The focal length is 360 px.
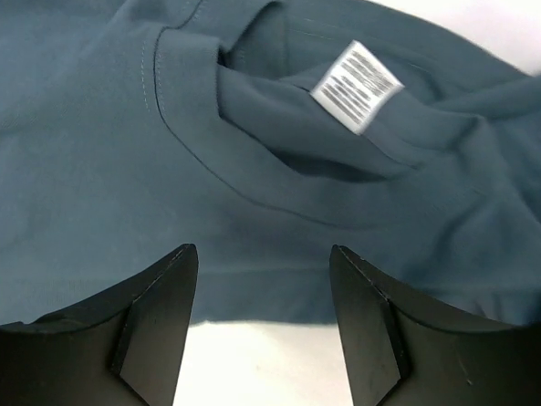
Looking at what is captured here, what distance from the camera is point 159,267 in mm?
114

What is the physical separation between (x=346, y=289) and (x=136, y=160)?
127mm

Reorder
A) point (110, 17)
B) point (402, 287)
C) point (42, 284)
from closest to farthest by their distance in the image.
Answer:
point (402, 287) < point (110, 17) < point (42, 284)

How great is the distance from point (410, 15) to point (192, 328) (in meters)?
0.224

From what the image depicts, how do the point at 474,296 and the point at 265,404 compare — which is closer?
the point at 474,296

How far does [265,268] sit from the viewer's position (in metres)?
0.213

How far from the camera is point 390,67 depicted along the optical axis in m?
0.192

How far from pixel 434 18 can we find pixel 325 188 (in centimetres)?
10.6

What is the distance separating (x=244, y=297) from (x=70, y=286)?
99mm

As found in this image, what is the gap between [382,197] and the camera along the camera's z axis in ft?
0.650

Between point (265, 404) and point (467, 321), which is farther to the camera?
point (265, 404)

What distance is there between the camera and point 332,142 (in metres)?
0.182

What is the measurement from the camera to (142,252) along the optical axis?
0.192m

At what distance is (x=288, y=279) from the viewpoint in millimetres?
221

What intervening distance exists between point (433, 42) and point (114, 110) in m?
0.171

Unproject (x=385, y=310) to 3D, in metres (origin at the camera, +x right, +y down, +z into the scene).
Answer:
(0.026, 0.024, 0.081)

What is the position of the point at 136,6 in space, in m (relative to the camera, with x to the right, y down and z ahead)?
(-0.065, -0.095, 0.170)

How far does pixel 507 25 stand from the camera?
194 mm

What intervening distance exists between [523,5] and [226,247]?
0.205m

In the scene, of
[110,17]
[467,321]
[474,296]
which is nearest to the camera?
[467,321]

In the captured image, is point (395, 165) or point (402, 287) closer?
point (402, 287)

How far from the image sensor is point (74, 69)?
0.577 feet

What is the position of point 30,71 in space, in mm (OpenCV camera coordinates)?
(-119, -65, 174)
